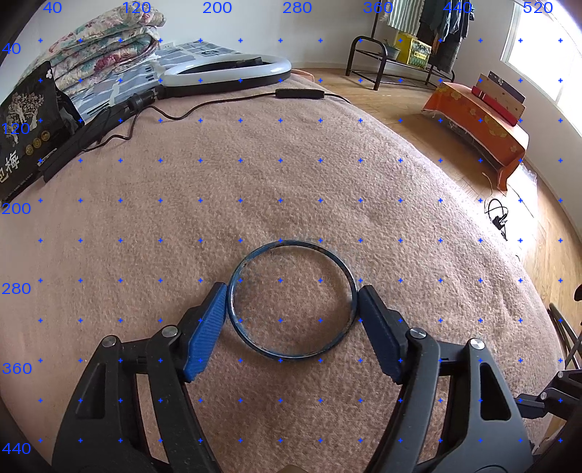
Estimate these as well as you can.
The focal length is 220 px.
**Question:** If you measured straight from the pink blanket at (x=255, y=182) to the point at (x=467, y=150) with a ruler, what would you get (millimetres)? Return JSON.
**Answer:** {"answer_mm": 1474}

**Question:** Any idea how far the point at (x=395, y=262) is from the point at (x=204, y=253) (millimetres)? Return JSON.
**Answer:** {"answer_mm": 123}

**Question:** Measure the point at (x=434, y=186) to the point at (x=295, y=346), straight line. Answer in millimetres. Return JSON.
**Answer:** {"answer_mm": 197}

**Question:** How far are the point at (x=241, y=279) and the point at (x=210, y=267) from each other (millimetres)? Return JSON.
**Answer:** {"answer_mm": 20}

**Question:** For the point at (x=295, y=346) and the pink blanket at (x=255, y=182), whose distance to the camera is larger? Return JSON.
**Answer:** {"answer": "pink blanket at (x=255, y=182)"}

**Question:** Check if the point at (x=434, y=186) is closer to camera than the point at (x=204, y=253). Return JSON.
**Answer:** {"answer": false}

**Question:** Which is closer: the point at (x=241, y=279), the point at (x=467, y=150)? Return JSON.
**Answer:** {"answer": "point at (x=241, y=279)"}

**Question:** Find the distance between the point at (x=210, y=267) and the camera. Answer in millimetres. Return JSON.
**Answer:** {"answer_mm": 124}

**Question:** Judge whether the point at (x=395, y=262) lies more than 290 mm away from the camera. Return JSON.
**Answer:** {"answer": false}

